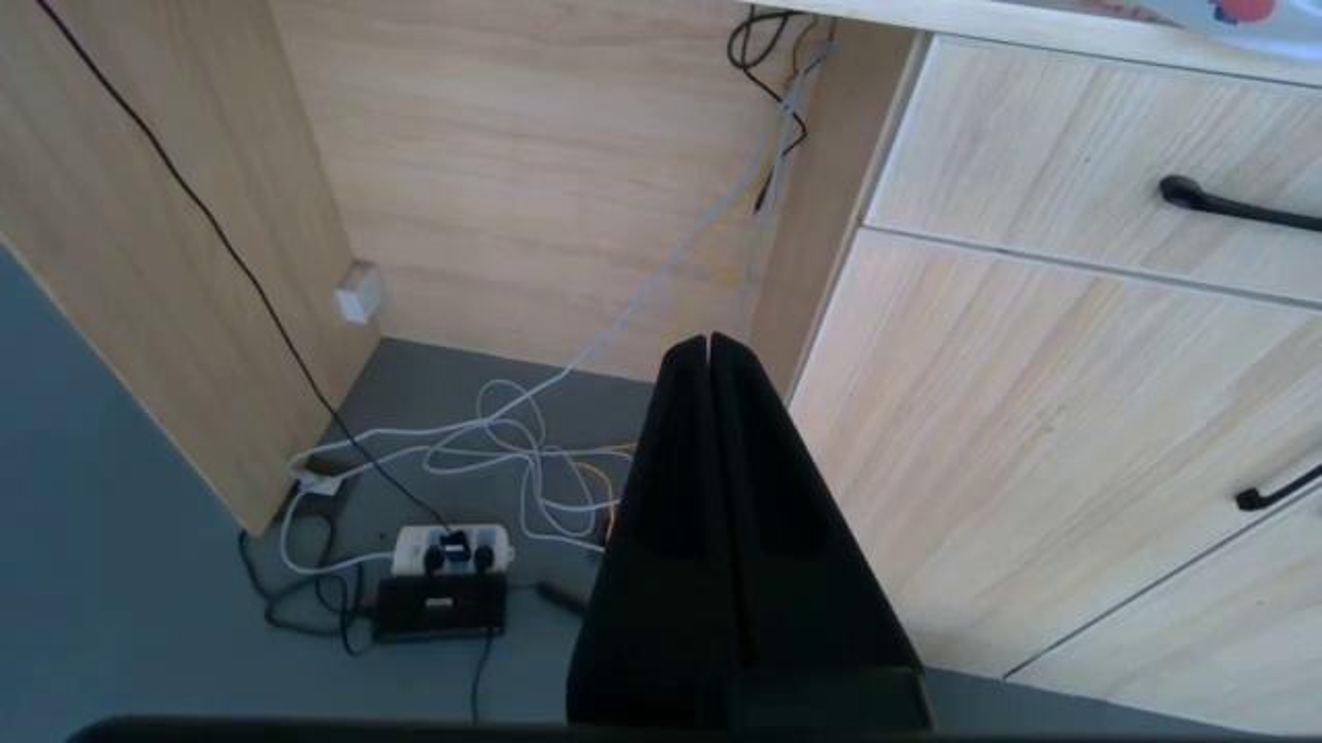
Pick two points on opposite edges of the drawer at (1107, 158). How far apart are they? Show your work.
True span ~ 12.7 cm
Endpoints: (1093, 264), (1121, 63)
Span in the image = sqrt((1121 - 1093)**2 + (264 - 63)**2) = 203 px
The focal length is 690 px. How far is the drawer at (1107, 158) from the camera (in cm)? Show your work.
Distance from the camera = focal length * true span / span in the image = 690 * 12.7 / 203 = 43.2 cm
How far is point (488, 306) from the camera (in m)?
1.25
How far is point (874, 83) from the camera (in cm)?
47.1
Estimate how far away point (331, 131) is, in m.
1.01
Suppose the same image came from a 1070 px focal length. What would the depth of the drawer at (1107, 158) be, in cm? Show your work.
Distance from the camera = focal length * true span / span in the image = 1070 * 12.7 / 203 = 66.9 cm
